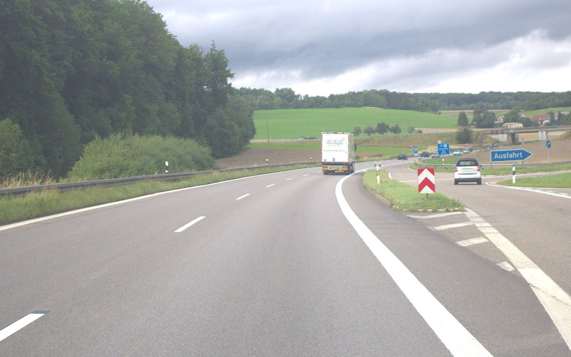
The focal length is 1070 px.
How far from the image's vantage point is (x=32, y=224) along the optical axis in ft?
79.4

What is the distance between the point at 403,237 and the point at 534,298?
30.6 ft

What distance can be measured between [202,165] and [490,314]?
192ft

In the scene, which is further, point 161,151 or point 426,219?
point 161,151

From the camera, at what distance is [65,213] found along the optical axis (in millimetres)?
28428

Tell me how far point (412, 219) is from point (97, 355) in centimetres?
1904

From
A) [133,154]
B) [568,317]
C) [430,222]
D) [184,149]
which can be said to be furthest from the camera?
[184,149]

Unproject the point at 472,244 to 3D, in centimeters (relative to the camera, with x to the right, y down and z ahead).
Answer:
(331, 116, 1899)

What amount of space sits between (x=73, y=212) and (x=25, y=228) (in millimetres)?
6235

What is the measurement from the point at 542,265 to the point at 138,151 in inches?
1717

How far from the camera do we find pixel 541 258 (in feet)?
54.0

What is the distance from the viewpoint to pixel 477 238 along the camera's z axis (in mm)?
20687

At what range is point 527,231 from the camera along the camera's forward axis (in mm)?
22262

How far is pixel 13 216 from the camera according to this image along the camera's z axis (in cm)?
2443

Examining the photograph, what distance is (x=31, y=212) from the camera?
1024 inches

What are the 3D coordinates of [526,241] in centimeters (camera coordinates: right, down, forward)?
(435, 114, 1935)

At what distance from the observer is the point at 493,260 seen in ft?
53.1

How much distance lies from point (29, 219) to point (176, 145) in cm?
3889

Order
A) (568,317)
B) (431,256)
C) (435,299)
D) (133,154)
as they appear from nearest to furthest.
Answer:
(568,317)
(435,299)
(431,256)
(133,154)

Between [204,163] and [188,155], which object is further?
[204,163]

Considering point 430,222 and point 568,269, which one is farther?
point 430,222

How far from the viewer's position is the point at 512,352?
8617 mm

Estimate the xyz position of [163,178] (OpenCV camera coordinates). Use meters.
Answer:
(-5.46, 0.02, 48.02)
